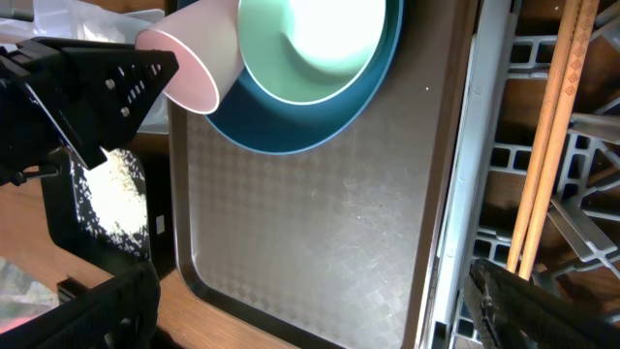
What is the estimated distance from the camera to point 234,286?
1.254 feet

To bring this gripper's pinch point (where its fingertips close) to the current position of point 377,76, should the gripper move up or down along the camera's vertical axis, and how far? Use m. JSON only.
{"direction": "up", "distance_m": 0.099}

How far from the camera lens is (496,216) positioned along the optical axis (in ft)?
0.756

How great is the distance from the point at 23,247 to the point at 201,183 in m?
0.623

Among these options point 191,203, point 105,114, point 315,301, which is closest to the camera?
point 105,114

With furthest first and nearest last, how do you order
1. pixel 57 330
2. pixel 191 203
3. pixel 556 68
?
pixel 191 203 → pixel 556 68 → pixel 57 330

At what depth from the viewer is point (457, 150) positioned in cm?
15.3

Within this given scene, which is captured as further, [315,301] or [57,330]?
[315,301]

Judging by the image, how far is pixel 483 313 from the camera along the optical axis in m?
0.087

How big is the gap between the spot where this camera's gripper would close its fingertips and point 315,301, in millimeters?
252

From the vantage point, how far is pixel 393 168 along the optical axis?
260mm

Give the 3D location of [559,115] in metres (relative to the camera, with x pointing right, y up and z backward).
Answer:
(0.150, 0.034, -0.184)

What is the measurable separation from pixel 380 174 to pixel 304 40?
133 millimetres

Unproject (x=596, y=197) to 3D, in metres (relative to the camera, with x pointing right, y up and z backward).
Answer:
(0.179, -0.015, -0.193)

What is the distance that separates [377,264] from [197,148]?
9.37 inches

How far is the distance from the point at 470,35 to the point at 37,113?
282mm

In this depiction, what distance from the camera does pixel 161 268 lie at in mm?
401

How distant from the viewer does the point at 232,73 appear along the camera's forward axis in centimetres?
25.5

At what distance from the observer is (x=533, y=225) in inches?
7.91

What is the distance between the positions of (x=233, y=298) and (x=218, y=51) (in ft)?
0.949

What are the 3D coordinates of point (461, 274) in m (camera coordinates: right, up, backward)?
(0.079, -0.052, -0.159)

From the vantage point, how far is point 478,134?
5.54 inches

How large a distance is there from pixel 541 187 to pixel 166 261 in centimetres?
40.5

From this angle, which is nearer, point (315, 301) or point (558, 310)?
point (558, 310)

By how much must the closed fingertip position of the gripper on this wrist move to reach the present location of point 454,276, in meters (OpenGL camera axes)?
(0.074, -0.017, -0.062)

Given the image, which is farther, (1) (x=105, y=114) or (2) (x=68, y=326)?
(1) (x=105, y=114)

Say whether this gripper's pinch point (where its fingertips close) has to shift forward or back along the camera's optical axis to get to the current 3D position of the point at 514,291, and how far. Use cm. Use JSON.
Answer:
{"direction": "back", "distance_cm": 2.1}
